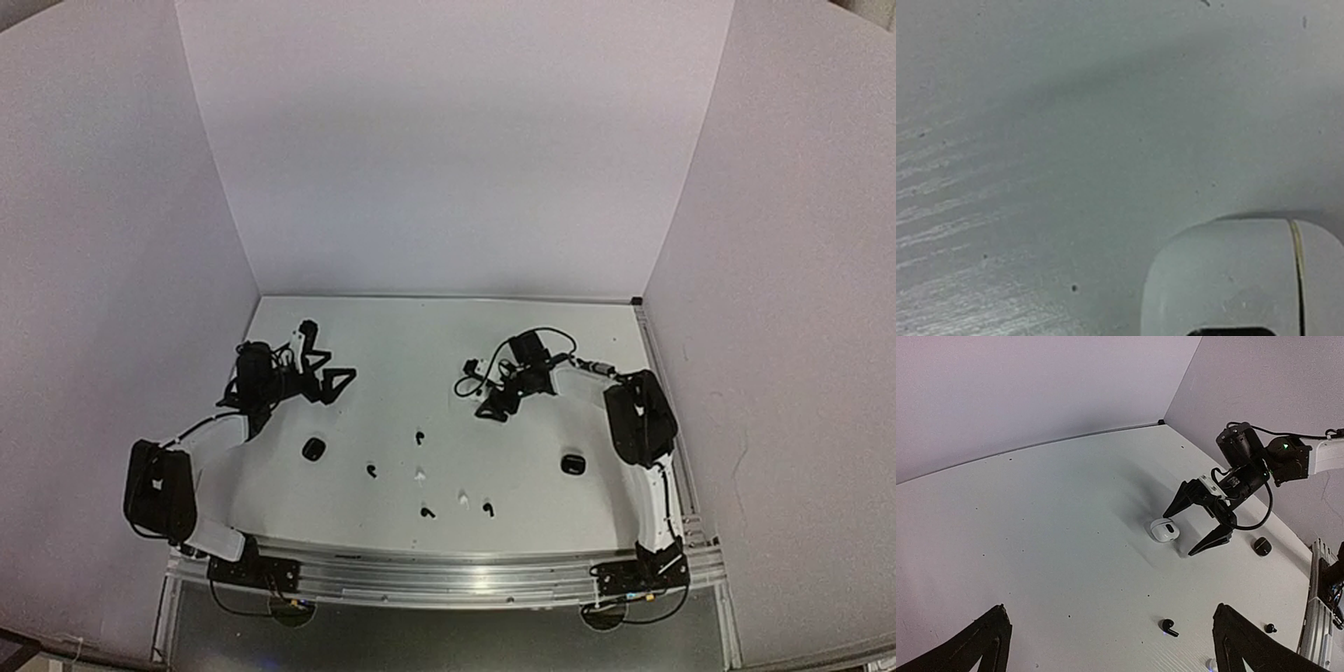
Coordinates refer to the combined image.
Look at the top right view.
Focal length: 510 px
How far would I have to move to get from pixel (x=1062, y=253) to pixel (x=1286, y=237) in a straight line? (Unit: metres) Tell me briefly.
Straight-line distance, pixel (x=1062, y=253) to pixel (x=1286, y=237): 0.051 m.

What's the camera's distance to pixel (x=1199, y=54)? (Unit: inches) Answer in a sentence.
Pixel (x=1199, y=54) has a depth from the camera of 5.0 in.

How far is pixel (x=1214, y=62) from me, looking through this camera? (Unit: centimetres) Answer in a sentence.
Along the camera's viewing axis, pixel (x=1214, y=62) is 12.6 cm out.

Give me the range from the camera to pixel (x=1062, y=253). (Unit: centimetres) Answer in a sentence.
Looking through the camera, pixel (x=1062, y=253) is about 11.9 cm away.

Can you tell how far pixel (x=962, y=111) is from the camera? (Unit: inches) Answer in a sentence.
From the lens, pixel (x=962, y=111) is about 5.1 in away.

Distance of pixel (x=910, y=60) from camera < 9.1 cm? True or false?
False.

